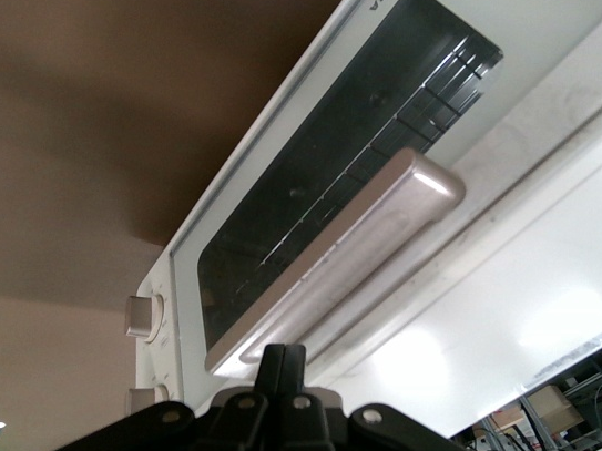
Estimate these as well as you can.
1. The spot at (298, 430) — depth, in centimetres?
9.6 cm.
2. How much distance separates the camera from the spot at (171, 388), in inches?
10.9 in.
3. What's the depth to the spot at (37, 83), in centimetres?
26.0 cm.
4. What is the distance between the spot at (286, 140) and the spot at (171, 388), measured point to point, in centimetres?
17.5 cm.
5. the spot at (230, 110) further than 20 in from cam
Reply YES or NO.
NO.
